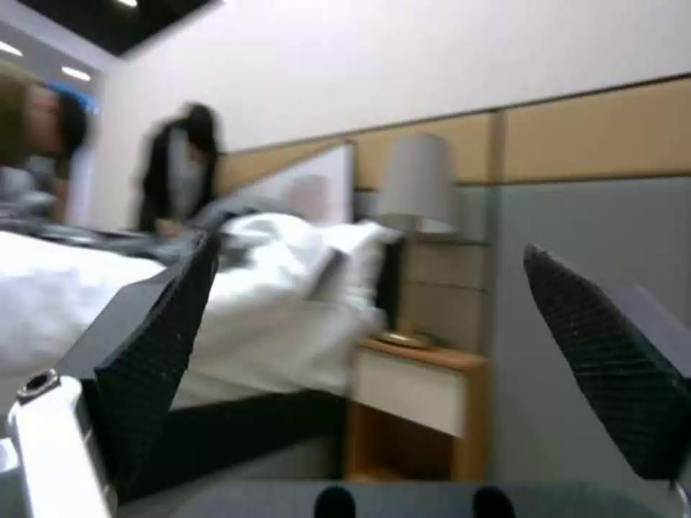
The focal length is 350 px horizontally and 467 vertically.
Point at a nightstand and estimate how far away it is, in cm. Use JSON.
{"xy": [418, 412], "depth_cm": 108.9}
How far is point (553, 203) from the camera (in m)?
1.20
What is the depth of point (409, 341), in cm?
119.1
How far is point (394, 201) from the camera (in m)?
1.21
